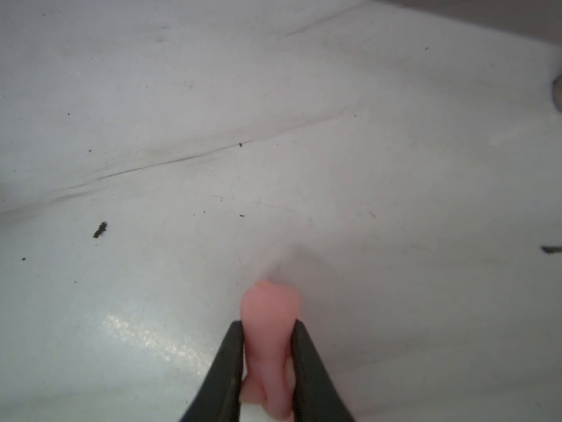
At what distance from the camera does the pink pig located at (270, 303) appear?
9.3 centimetres

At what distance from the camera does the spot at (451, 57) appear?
12.2 centimetres

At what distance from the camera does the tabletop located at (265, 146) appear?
11.9 centimetres

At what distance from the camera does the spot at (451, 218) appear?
11.6 centimetres

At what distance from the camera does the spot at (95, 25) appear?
12.5 centimetres

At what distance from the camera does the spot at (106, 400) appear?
11.1 centimetres

